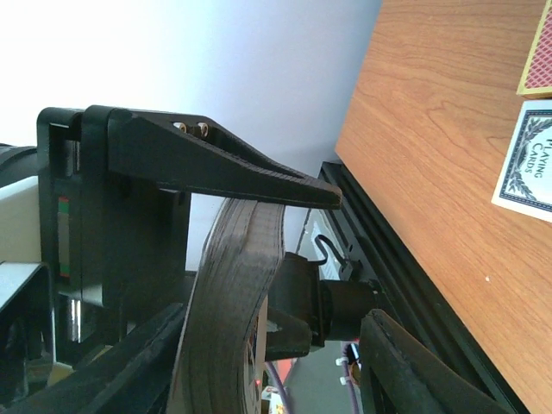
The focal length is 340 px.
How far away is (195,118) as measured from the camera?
142 millimetres

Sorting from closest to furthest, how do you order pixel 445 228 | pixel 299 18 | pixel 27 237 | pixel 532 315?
pixel 27 237
pixel 532 315
pixel 445 228
pixel 299 18

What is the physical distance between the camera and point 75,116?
0.355 feet

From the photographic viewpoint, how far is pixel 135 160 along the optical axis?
10.7 centimetres

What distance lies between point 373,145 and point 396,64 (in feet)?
0.31

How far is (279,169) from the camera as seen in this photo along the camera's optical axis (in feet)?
0.44

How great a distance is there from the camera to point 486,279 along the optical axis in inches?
9.23

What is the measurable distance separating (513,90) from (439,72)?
92 millimetres

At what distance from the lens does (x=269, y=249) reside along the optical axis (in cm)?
7.8

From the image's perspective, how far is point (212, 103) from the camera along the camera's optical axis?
0.53m

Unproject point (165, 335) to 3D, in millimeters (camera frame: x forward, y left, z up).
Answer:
(78, 26, -30)

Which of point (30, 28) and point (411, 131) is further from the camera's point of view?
point (30, 28)

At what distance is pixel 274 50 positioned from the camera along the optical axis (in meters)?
0.50

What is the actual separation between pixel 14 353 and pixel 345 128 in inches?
18.95

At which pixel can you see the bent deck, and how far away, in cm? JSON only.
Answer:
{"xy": [228, 301], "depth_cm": 7.6}

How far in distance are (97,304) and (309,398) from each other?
50.2 cm

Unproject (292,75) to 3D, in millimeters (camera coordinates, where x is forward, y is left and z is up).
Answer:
(517, -25, 201)

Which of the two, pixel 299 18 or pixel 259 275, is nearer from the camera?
pixel 259 275
